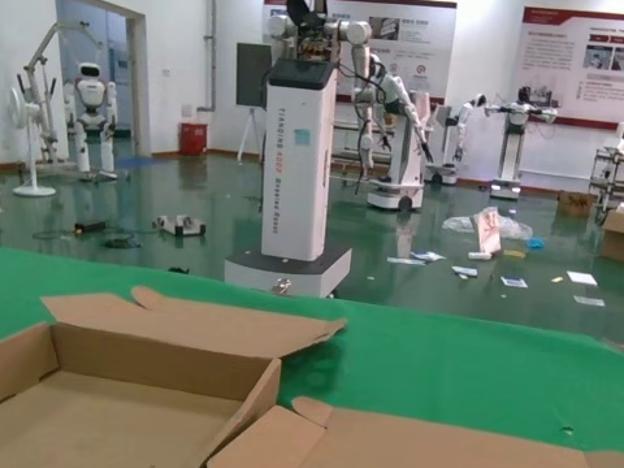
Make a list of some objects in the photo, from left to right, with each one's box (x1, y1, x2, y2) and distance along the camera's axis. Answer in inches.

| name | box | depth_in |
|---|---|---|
| white pedestal fan | [9, 88, 56, 198] | 187.7 |
| white humanoid robot | [64, 62, 118, 179] | 211.2 |
| white mobile robot | [153, 214, 207, 238] | 157.2 |
| red box | [179, 124, 208, 156] | 271.3 |
| white humanoid robot | [364, 55, 433, 212] | 215.7 |
| white humanoid robot | [425, 94, 488, 185] | 277.5 |
| clear plastic bag | [442, 214, 533, 240] | 194.0 |
| white humanoid robot | [485, 87, 558, 200] | 271.4 |

